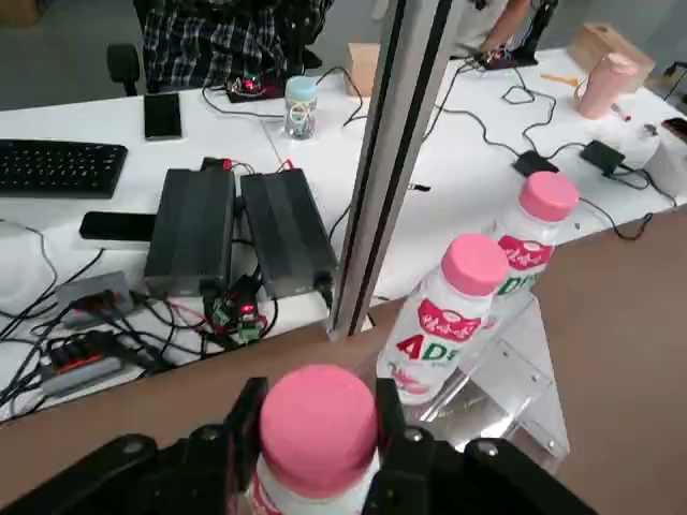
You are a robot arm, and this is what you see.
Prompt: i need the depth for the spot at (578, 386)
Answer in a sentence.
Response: That's 640 millimeters.

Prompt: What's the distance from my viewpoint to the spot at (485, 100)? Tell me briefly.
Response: Somewhere near 1135 millimeters.

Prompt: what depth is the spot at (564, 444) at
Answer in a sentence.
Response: The spot at (564, 444) sits about 552 millimeters away.

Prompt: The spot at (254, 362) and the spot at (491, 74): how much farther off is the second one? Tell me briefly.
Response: Approximately 619 millimeters.

